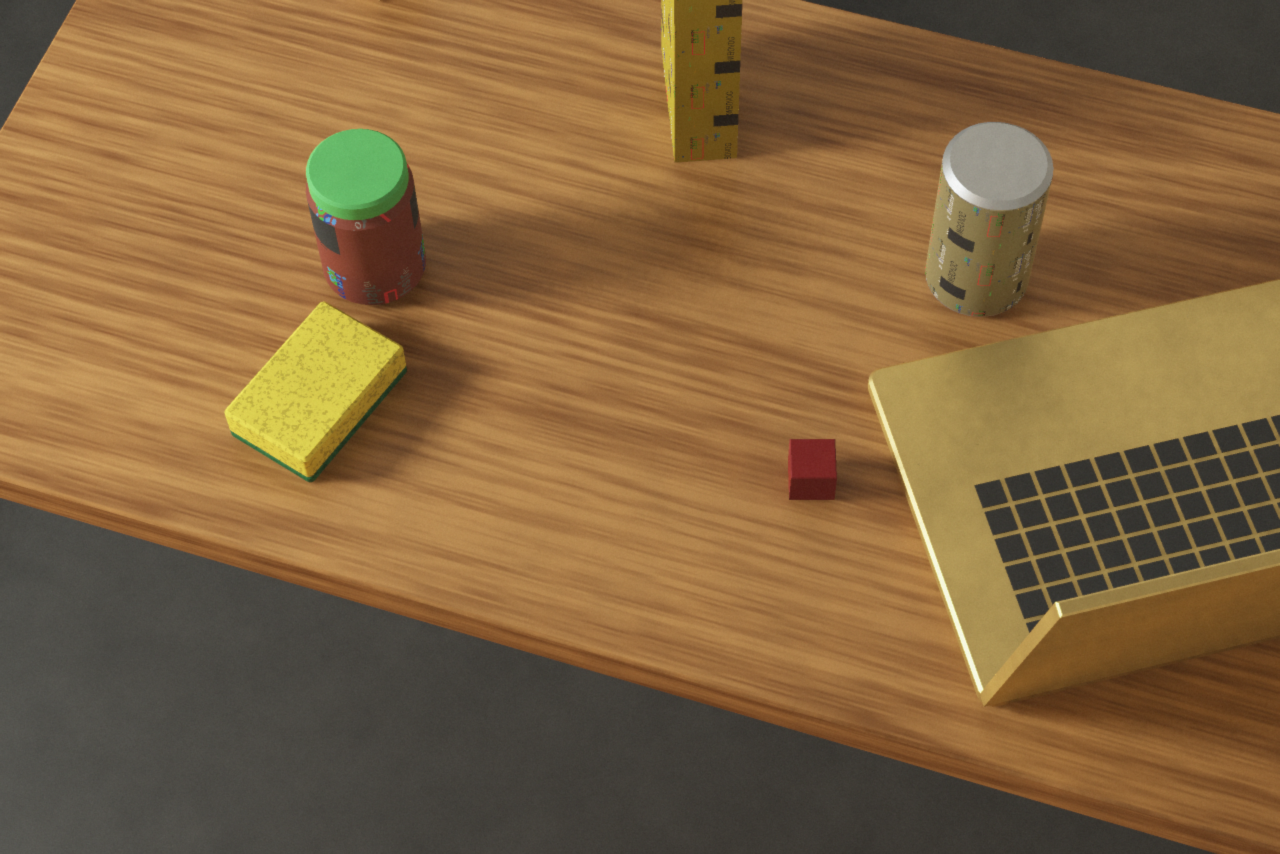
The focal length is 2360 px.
> The spot at (398, 381) — depth?
A. 0.8 m B. 1.5 m
B
> Could you tell me how far apart the sponge at (316, 391) and the can at (988, 218) really are?
A. 0.4 m B. 0.2 m
A
> How far back from the lens is the jar at (365, 216)?
A. 2.1 m B. 1.4 m
B
> Work out how far the spot at (795, 186) is from the camera's viewpoint.
A. 2.3 m B. 1.5 m
B
> Could you figure out which of the spot at (932, 782) and the sponge at (316, 391) is farther away?
A. the spot at (932, 782) B. the sponge at (316, 391)
A
> Report the point-to-point distance between the jar at (365, 216) and the block at (812, 469).
A. 0.6 m B. 0.3 m
B
